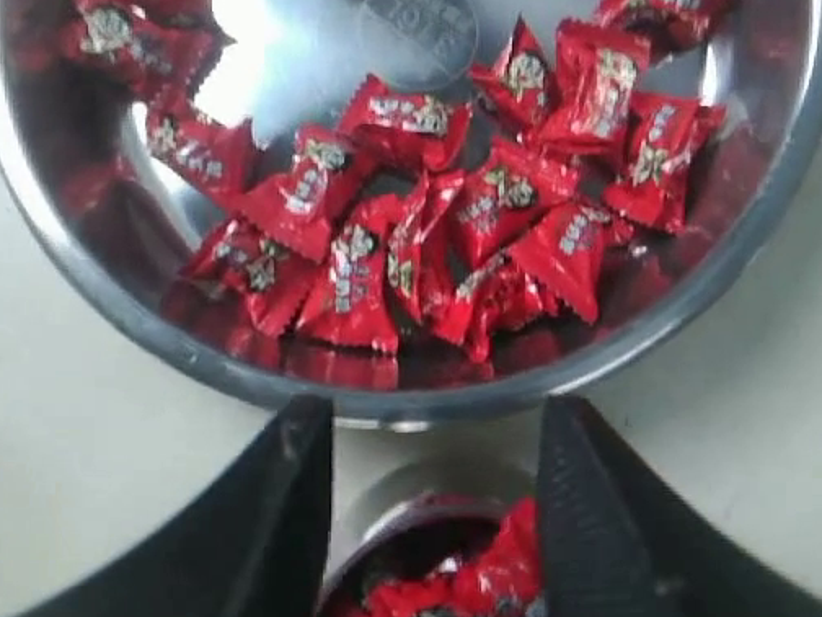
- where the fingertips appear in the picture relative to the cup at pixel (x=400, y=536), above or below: Above.
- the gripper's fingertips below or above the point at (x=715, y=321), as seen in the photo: Below.
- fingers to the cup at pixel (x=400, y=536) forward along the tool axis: 2.6 centimetres.
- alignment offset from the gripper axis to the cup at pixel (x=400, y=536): 0.8 centimetres left; 3.8 centimetres down.
